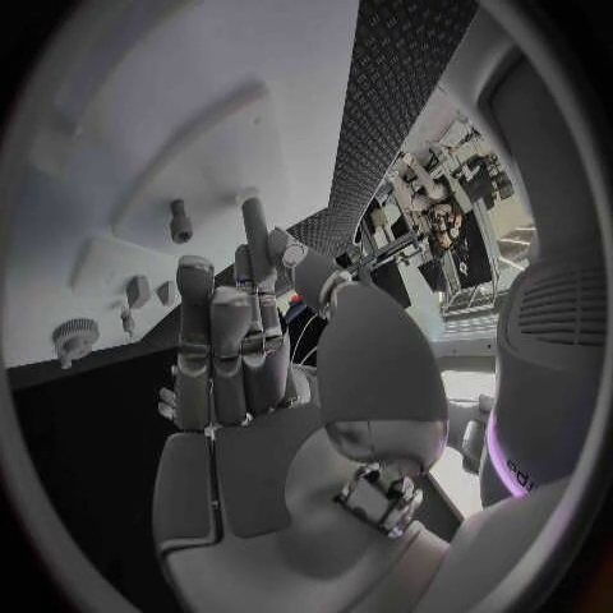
Guess how far point [302, 139] is from the lens. In inches, please. Roughly 3.9 in.
How far does the camera sit from point [431, 180]? In inches, please. Its depth is about 61.6 in.
What depth does the camera see point [365, 226] at? In inches, please. About 41.2 in.
How far is it from point [365, 226] over to point [162, 264]? In inches, please. Close to 44.9 in.
Distance of point [189, 197] from camera < 1.9 in? No.
Point [171, 160] and point [217, 231]: how much farther off is the second one? In inches, please. Approximately 3.1 in.
Range to point [162, 264]? In inches, please. It's roughly 4.9 in from the lens.
